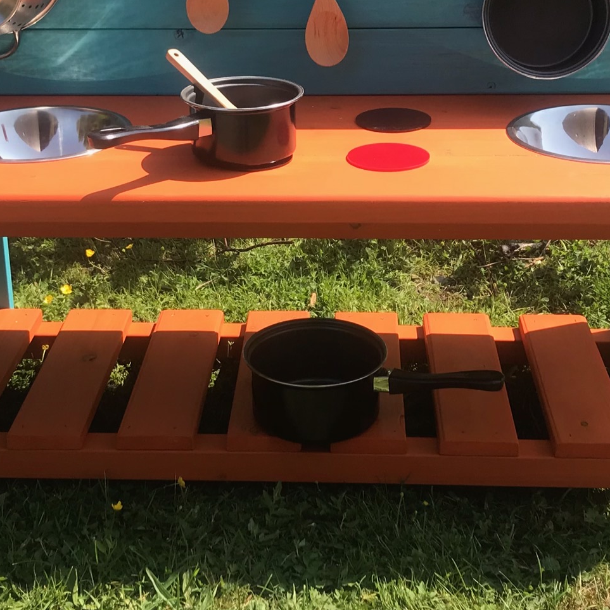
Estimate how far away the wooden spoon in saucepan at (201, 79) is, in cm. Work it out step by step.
Edges: (168, 49), (230, 109)
True size ≈ 18.5 cm
Size in the image = √((230 − 168)² + (109 − 49)²) = 86 px
Focal length ≈ 1130 px
Depth = focal length × true size / size in the image = 1130 × 18.5 / 86 = 243.1 cm
